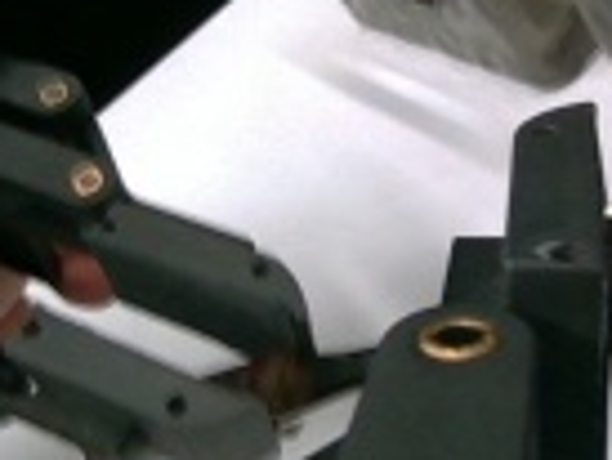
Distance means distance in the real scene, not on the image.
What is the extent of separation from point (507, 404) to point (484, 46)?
0.26 meters

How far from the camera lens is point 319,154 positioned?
1.188 ft

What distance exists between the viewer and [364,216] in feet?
1.04

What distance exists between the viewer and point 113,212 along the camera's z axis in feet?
0.57

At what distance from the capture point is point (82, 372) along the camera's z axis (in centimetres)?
15.7

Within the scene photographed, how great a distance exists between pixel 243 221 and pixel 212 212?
2.4 centimetres

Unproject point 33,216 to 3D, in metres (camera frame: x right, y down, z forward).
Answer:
(-0.046, -0.003, 0.185)

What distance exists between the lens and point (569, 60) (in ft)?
0.94

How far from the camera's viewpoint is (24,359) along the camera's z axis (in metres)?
0.16

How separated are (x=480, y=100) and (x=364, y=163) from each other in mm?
47

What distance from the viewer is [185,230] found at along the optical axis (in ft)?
0.56

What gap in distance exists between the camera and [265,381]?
16.5 centimetres

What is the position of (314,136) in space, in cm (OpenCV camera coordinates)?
(0.4, -3.6, 37.5)

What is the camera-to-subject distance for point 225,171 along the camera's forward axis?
40.2 centimetres

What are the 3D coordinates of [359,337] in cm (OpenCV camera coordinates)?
(1.6, 2.9, 27.7)

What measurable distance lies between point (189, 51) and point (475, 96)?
23.8 centimetres

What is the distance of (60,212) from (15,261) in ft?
0.12
